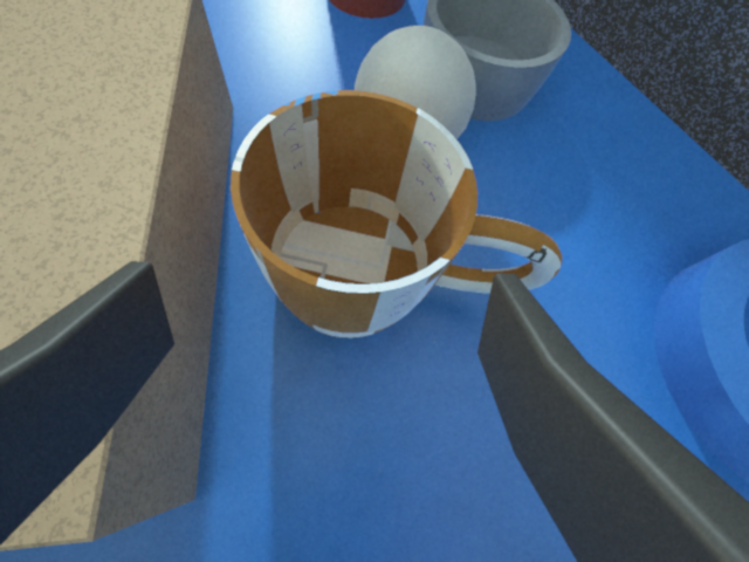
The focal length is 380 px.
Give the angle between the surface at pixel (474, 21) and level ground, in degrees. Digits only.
83

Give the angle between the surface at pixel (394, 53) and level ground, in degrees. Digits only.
30

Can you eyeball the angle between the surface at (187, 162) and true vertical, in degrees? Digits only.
0

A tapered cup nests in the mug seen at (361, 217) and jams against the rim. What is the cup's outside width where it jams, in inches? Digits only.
3

